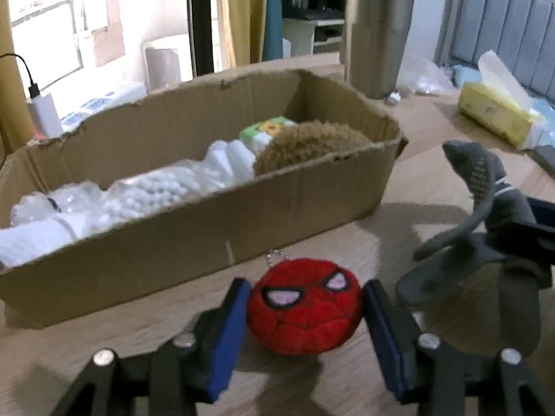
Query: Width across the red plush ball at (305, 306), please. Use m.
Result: 0.046
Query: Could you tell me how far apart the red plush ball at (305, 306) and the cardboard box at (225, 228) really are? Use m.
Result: 0.055
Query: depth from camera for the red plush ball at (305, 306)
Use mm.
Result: 105
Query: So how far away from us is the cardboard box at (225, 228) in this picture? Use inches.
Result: 5.2
